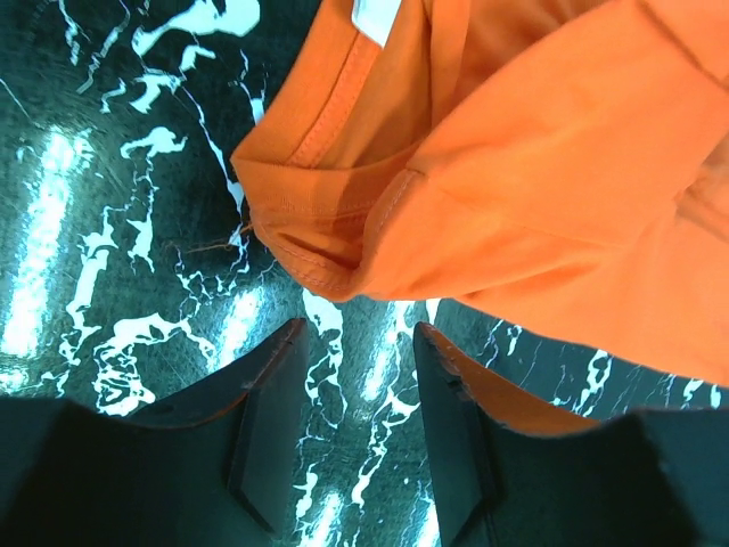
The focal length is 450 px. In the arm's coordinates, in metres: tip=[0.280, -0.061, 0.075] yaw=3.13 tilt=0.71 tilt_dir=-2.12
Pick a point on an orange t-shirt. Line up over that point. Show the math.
Orange t-shirt: at (459, 120)
Going straight down, the gripper lands at: (303, 282)
Gap right in the picture ~ 0.052 m
Gap up in the picture ~ 0.072 m
Picture right, in the arm's axes = (cos(yaw), sin(yaw)) = (cos(3.13), sin(3.13)) = (-1.000, 0.012)
Picture up, in the arm's axes = (-sin(yaw), cos(yaw)) = (-0.012, -1.000)
Move = gap right * picture right + gap up * picture up = 0.052 * (-1.000, 0.012) + 0.072 * (-0.012, -1.000) = (-0.053, -0.071) m
Goal = tip + move = (0.280, -0.061) + (-0.053, -0.071) = (0.227, -0.132) m
Length of the move = sqrt((-0.053)**2 + (-0.071)**2) = 0.089 m
Already lined up (within 0.02 m)? 0.089 >= 0.02, so no
